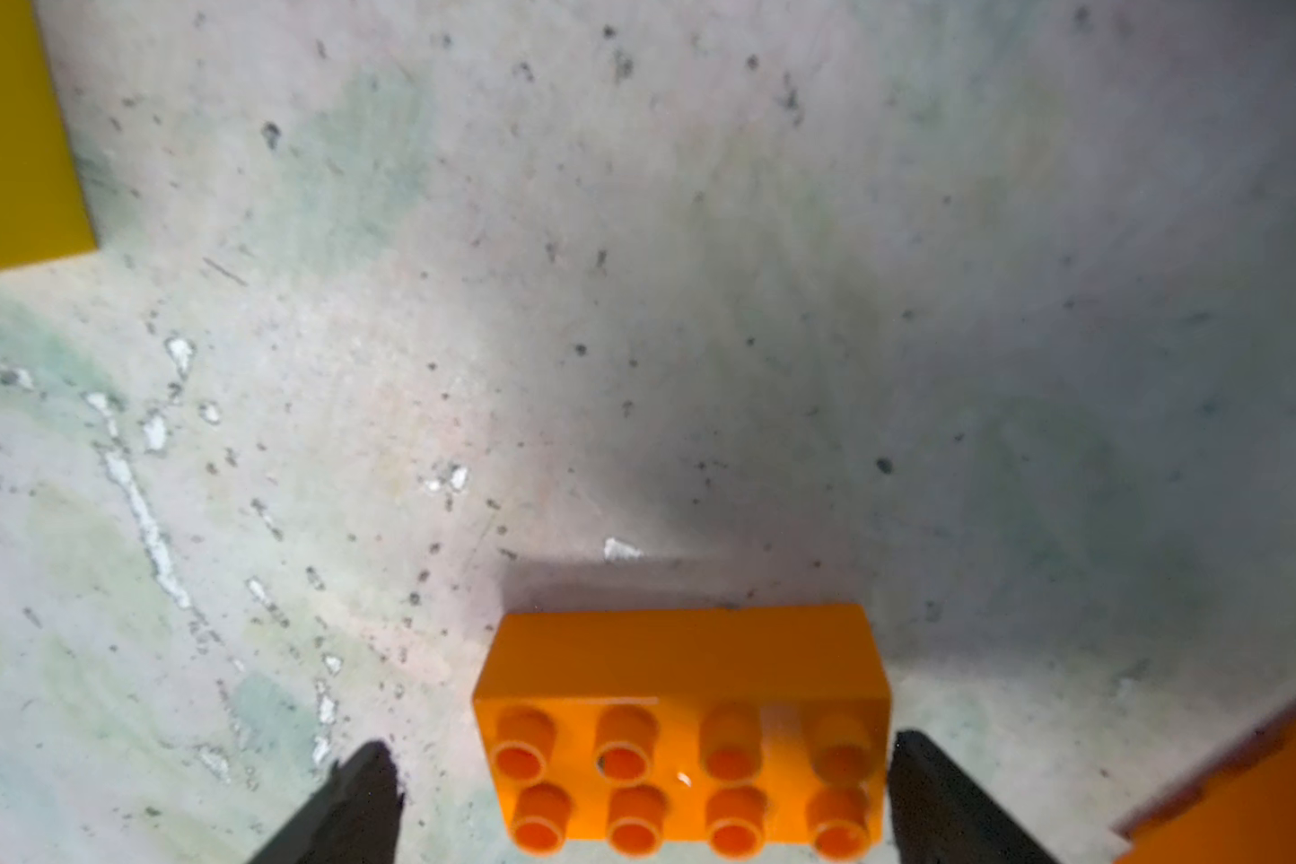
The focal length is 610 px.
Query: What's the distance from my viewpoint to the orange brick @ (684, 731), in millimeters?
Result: Around 93 mm.
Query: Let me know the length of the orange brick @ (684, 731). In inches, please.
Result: It's about 2.4 in long.
